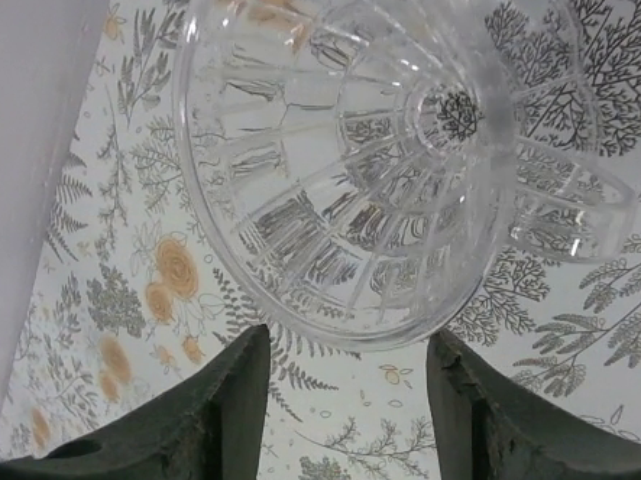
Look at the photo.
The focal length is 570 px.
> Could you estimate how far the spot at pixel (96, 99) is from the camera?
0.356 m
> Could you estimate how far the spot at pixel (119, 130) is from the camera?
0.350 m
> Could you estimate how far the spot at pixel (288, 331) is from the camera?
0.300 m
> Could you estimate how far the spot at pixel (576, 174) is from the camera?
0.180 m
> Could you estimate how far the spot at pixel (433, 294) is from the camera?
0.228 m
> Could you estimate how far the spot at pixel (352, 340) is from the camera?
0.266 m
